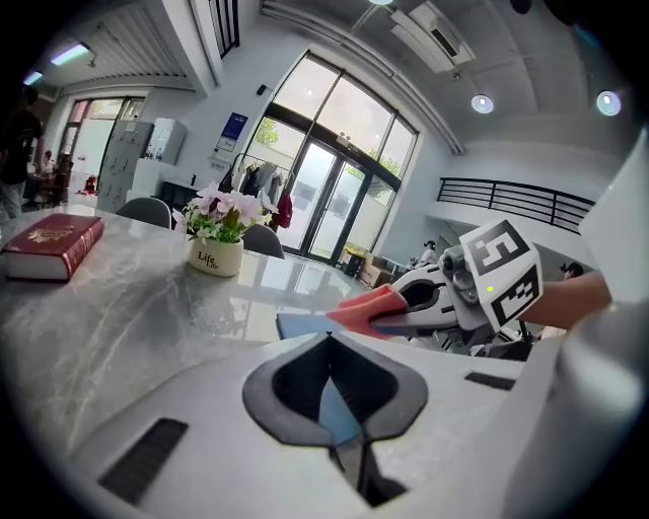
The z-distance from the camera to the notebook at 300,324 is 0.26 meters.
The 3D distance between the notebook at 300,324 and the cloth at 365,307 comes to 0.14 meters.
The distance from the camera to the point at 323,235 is 3.45 meters.
